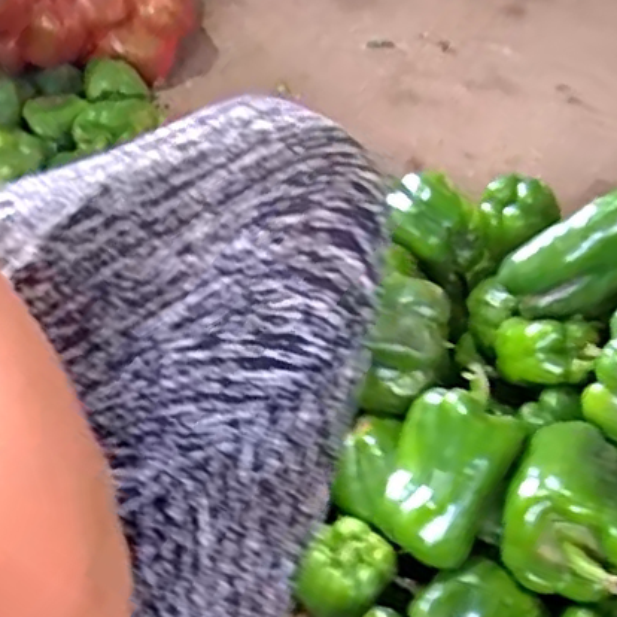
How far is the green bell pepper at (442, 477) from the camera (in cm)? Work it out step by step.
Endpoints: (479, 400), (404, 550)
Actual span ≈ 12.3 cm
Apparent span = √((479 − 404)² + (550 − 400)²) = 168 px
Focal length ≈ 880 px
Distance from the camera = focal length × actual span / apparent span = 880 × 12.3 / 168 = 64.4 cm
